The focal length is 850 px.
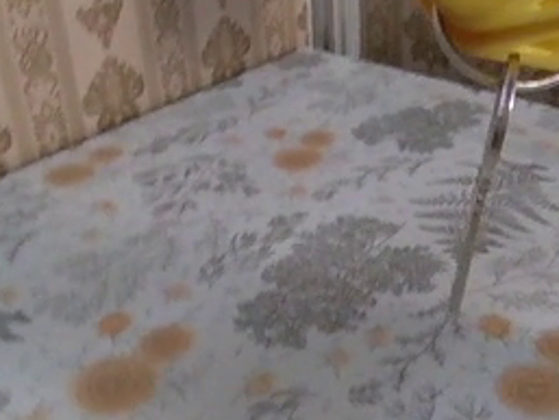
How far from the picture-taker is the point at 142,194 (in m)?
0.641

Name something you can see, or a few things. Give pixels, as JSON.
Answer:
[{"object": "thin grey key", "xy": [479, 190]}]

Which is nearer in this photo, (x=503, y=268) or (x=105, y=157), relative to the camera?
(x=503, y=268)

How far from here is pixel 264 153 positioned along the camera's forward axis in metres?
0.692

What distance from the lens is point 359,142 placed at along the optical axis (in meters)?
0.704

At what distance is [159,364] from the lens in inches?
18.30

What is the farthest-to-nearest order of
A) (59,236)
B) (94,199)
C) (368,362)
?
(94,199) > (59,236) > (368,362)

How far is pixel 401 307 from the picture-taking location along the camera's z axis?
1.639ft

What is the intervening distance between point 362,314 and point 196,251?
130mm

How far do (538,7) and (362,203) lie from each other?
513mm

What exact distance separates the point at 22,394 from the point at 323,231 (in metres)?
0.228

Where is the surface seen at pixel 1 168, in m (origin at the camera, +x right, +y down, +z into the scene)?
(-0.225, -0.033, 0.692)

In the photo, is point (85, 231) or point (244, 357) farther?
point (85, 231)

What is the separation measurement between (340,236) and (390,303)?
8.3 centimetres

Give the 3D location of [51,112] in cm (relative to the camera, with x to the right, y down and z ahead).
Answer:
(-19.0, -8.1, 71.4)

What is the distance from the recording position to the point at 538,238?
55.7 centimetres

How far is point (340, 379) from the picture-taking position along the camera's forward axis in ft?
1.467

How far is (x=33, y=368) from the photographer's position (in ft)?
1.539
